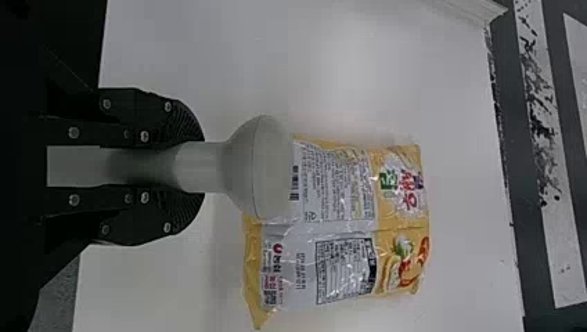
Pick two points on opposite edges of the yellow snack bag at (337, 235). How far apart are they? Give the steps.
Physical span: about 14.7 cm
Opposite edges: (337, 144), (337, 300)
Span in the image = 300 - 144 = 156 px
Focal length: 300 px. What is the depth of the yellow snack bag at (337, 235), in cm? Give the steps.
Distance = focal length * physical span / span in the image = 300 * 14.7 / 156 = 28.3 cm
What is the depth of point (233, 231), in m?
0.299
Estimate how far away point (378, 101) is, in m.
0.416
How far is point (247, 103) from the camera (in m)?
0.329
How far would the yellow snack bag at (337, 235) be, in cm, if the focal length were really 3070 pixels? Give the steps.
Distance = focal length * physical span / span in the image = 3070 * 14.7 / 156 = 289.3 cm
